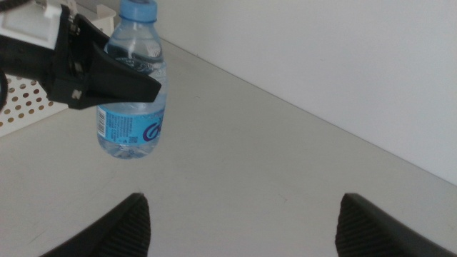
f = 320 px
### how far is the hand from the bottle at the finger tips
Approximately 19.3 cm.

